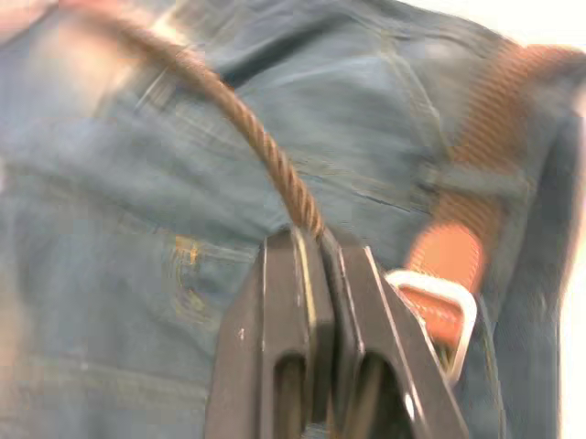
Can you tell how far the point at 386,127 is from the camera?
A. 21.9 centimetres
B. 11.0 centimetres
A
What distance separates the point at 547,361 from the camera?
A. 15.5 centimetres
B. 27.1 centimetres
A
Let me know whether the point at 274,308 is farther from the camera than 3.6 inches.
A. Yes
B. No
B
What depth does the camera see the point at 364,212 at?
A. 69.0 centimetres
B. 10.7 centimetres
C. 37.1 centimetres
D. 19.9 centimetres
D
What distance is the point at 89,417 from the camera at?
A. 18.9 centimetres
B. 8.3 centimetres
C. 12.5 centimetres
A
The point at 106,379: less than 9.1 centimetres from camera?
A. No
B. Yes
A
